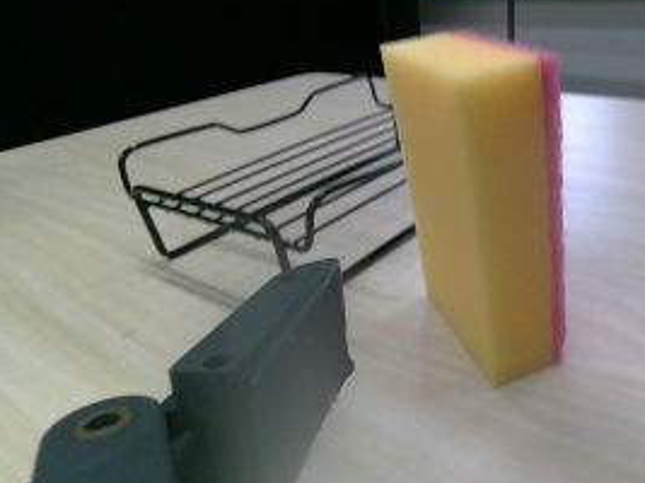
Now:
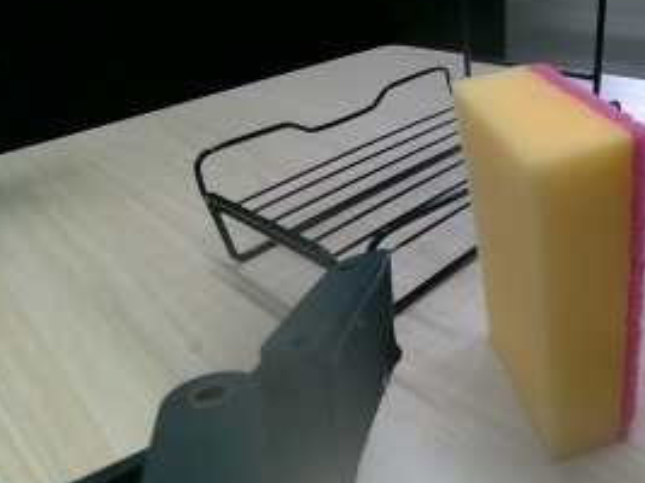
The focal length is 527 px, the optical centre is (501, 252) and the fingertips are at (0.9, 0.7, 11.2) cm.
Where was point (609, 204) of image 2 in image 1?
[526, 118]
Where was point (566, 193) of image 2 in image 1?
[490, 104]
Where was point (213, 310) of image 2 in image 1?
[144, 301]
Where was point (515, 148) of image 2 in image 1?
[441, 71]
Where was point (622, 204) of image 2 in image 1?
[536, 119]
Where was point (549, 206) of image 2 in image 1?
[476, 116]
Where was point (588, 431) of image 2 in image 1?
[525, 358]
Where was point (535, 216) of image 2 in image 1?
[464, 127]
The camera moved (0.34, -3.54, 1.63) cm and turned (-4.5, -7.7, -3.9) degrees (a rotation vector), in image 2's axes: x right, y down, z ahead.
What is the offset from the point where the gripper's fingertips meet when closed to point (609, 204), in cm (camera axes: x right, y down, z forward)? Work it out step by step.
Match in image 1: (526, 118)
Lens distortion: small
Corrected for the turn = (526, 118) rotated by (4.5, 7.7, 3.9) degrees = (610, 75)
Disparity in y = 75 - 204 = -129 px
Pixels from centre = 75 - 252 = -177 px
Depth = (focal length × move down - pixels from centre × move ahead) / disparity = (527 × (-3.54) - (-177) × 1.63) / (-129) = (-1865.58 - (-288.51)) / (-129) = -1577.07 / (-129) = 12.2 cm
Right of the camera = (x - centre x) × depth / focal length = (609 - 501) × 12.2 / 527 = 2.5 cm
Down from the camera = (y - centre y) × depth / focal length = (204 - 252) × 12.2 / 527 = -1.1 cm
From the fingertips = (right, down, depth) - fingertips = (2.5, -1.1, 12.2) - (0.9, 0.7, 11.2) = (1.6, -1.8, 1.0) cm
Between the fingers? maybe
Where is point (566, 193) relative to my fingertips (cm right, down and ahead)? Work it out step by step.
Match in image 1: (490, 104)
Lens distortion: small
Corrected for the turn = (490, 104) rotated by (4.5, 7.7, 3.9) degrees = (574, 59)
Disparity in y = 59 - 193 = -134 px
Pixels from centre = 59 - 252 = -193 px
Depth = (focal length × move down - pixels from centre × move ahead) / disparity = (527 × (-3.54) - (-193) × 1.63) / (-134) = (-1865.58 - (-314.59)) / (-134) = -1550.99 / (-134) = 11.6 cm
Right of the camera = (x - centre x) × depth / focal length = (566 - 501) × 11.6 / 527 = 1.4 cm
Down from the camera = (y - centre y) × depth / focal length = (193 - 252) × 11.6 / 527 = -1.3 cm
From the fingertips = (right, down, depth) - fingertips = (1.4, -1.3, 11.6) - (0.9, 0.7, 11.2) = (0.5, -2.0, 0.4) cm
Between the fingers? maybe
